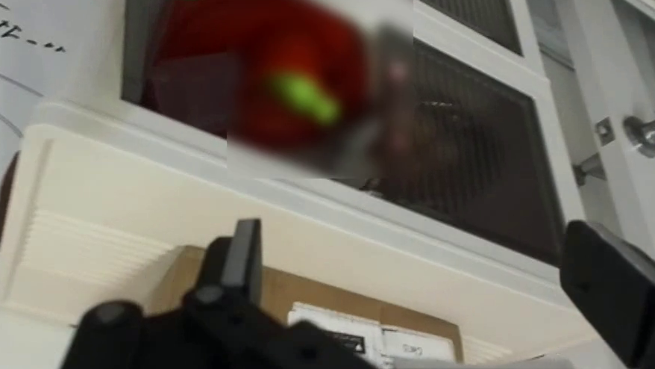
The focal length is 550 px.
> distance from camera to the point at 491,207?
Somewhere near 49.7 cm.
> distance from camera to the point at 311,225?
Somewhere near 37.1 cm.
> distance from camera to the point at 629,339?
Somewhere near 13.3 cm.
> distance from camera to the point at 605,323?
Somewhere near 14.1 cm.
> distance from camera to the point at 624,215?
Somewhere near 100.5 cm.
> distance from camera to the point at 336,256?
Somewhere near 40.2 cm.
